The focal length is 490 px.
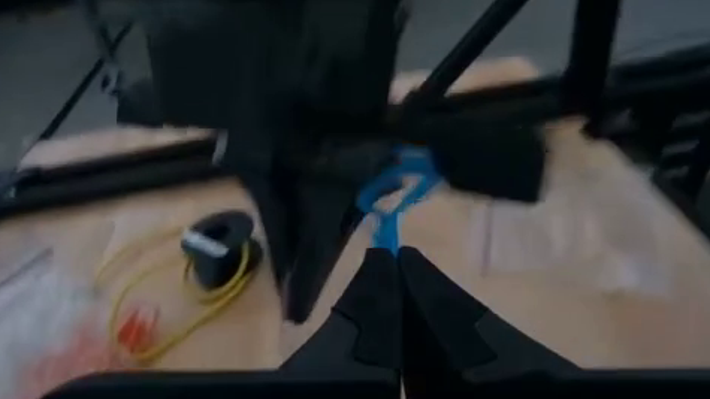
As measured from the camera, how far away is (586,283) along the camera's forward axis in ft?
1.261

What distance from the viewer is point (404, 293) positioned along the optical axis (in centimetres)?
8.5

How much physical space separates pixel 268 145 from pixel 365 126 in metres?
0.040

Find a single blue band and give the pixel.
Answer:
(389, 193)

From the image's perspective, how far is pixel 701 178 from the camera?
640mm

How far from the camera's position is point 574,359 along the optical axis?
338 millimetres

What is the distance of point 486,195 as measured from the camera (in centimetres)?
16.3

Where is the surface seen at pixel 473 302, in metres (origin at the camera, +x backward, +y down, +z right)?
(-0.078, 0.017, 0.019)

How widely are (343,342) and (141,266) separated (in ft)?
1.522

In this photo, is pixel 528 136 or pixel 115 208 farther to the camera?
pixel 115 208

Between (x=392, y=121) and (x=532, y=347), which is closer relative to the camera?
(x=532, y=347)

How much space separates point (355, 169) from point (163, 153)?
482 millimetres

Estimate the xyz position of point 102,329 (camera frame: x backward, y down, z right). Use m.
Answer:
(-0.393, 0.105, -0.204)

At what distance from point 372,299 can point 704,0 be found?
3042 mm

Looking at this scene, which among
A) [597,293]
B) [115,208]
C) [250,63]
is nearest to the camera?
[250,63]

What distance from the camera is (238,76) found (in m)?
0.144

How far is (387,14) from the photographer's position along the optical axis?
0.178 metres

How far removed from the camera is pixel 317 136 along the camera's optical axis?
0.196m
